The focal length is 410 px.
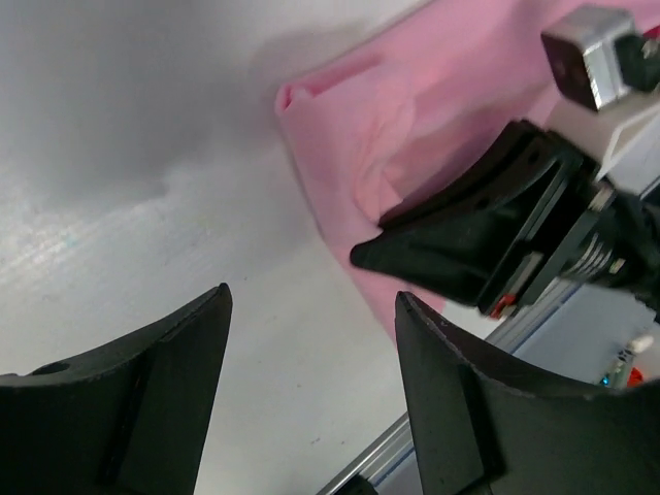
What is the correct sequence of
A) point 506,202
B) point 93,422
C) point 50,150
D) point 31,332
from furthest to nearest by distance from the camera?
1. point 506,202
2. point 31,332
3. point 50,150
4. point 93,422

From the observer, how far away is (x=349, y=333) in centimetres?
30.8

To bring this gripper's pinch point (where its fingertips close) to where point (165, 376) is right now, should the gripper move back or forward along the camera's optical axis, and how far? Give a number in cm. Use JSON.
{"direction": "back", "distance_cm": 5.8}

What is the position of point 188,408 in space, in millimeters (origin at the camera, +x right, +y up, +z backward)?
(-37, -42, -106)

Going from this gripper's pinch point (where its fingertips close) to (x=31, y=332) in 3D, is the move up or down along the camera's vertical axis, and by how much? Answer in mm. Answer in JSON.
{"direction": "down", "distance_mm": 19}

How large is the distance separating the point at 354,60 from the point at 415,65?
0.036 metres

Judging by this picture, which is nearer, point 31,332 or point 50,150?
point 50,150

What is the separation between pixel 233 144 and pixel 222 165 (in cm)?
1.1

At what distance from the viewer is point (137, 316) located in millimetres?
204

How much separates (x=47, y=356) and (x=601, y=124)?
0.283m

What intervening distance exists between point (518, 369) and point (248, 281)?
17.4cm

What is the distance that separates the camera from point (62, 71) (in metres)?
0.140

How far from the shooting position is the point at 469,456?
2.81 inches

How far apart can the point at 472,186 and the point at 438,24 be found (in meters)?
0.087

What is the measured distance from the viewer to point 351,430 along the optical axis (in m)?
0.385

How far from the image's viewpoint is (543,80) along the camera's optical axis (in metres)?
0.259

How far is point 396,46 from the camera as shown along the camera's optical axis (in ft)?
0.670

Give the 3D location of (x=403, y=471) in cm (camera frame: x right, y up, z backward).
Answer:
(9.3, -27.3, -49.3)

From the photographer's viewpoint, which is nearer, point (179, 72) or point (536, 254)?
point (179, 72)

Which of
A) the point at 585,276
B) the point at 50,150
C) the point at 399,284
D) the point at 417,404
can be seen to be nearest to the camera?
the point at 417,404

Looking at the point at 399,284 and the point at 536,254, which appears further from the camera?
the point at 399,284

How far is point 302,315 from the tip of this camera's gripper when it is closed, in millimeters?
124

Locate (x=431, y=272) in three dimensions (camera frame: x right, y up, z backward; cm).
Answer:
(6.1, -1.3, -24.1)

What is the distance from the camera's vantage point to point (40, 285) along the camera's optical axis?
171 millimetres

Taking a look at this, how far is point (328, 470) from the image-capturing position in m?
0.400

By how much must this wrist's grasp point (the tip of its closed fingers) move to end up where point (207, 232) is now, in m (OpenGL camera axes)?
(-0.055, 0.027, -0.053)
